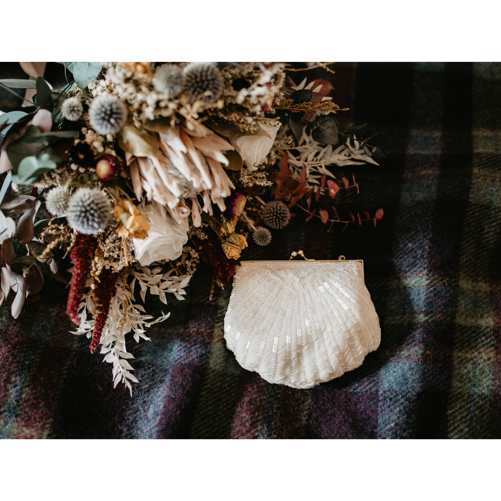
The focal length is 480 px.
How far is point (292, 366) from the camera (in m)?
0.59
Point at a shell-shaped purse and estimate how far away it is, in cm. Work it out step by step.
Pixel: (301, 319)
Endpoints: (224, 319), (378, 319)
Apparent span = 378 - 224 = 154 px
Actual span ≈ 19.0 cm
Depth = focal length * actual span / apparent span = 480 * 19.0 / 154 = 59.2 cm
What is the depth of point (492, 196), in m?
0.65
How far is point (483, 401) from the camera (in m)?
0.60
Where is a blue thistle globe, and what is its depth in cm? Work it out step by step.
Pixel: (88, 211)
Endpoints: (79, 232), (96, 189)
Apparent span = sqrt((96 - 79)^2 + (232 - 189)^2) = 46 px
Actual span ≈ 4.5 cm
Depth = focal length * actual span / apparent span = 480 * 4.5 / 46 = 47.0 cm
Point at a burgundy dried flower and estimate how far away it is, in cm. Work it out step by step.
Pixel: (80, 272)
Endpoints: (72, 320), (86, 235)
Apparent span = sqrt((86 - 72)^2 + (320 - 235)^2) = 86 px
Actual span ≈ 9.0 cm
Depth = focal length * actual span / apparent span = 480 * 9.0 / 86 = 50.2 cm
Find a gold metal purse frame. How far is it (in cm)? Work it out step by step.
Pixel: (318, 261)
Endpoints: (242, 261), (363, 263)
Apparent span = sqrt((363 - 242)^2 + (263 - 261)^2) = 121 px
Actual span ≈ 16.3 cm
Depth = focal length * actual span / apparent span = 480 * 16.3 / 121 = 64.7 cm
